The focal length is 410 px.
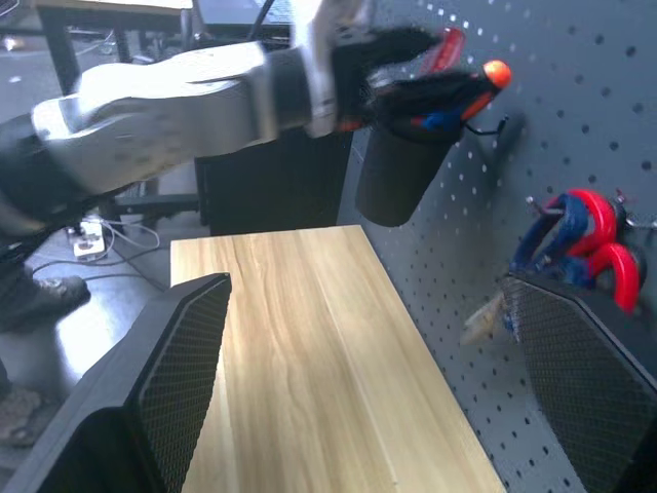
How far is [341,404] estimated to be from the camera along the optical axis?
16.10 inches

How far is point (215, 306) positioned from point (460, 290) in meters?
0.353

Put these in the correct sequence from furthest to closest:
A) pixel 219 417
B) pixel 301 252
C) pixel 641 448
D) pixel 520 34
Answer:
pixel 301 252 → pixel 219 417 → pixel 520 34 → pixel 641 448

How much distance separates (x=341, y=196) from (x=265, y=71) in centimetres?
52.6

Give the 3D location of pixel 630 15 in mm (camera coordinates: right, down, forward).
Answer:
(174, -131, 228)

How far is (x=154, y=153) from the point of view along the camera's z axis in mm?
233

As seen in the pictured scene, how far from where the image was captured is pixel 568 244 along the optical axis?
241 mm

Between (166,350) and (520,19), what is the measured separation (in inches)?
13.81

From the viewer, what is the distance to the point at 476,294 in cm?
37.9

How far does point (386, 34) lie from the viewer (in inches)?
9.81

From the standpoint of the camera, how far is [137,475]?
6.1cm

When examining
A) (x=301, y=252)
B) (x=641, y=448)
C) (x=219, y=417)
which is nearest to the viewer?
(x=641, y=448)

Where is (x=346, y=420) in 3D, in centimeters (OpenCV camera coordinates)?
(2.3, 17.1, 39.6)

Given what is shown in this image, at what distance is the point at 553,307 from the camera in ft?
0.271

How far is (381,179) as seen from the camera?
1.175ft

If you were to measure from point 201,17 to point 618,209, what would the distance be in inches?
25.06

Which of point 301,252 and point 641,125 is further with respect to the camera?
point 301,252

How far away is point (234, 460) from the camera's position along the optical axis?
35.6 centimetres

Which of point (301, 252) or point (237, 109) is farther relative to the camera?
point (301, 252)

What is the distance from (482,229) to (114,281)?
4.253ft

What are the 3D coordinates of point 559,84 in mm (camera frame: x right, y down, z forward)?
(162, -111, 275)

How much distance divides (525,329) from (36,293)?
1.402 meters
